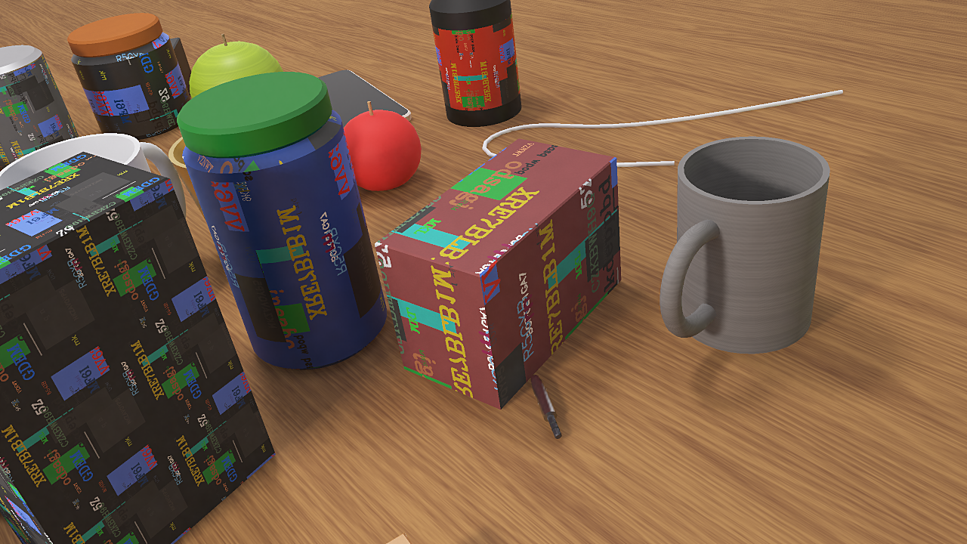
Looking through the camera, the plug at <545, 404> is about 39.2 cm away.
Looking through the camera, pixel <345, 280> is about 42.3 cm away.
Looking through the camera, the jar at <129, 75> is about 72.5 cm away.
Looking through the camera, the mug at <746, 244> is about 37.8 cm away.
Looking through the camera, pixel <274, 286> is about 40.9 cm away.
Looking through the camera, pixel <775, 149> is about 41.5 cm away.
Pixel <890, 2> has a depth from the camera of 81.4 cm.
